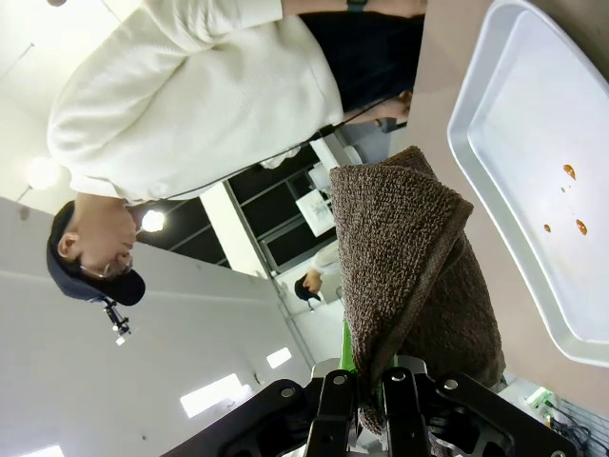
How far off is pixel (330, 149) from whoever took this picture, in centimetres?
approximately 209.9 cm

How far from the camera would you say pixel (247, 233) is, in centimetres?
approximately 585.4 cm

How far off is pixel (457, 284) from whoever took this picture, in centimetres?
approximately 13.6 cm

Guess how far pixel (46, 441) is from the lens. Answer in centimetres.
approximately 114.0 cm

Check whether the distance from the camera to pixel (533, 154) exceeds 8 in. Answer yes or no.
yes

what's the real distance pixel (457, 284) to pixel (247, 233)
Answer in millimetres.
approximately 5798 mm

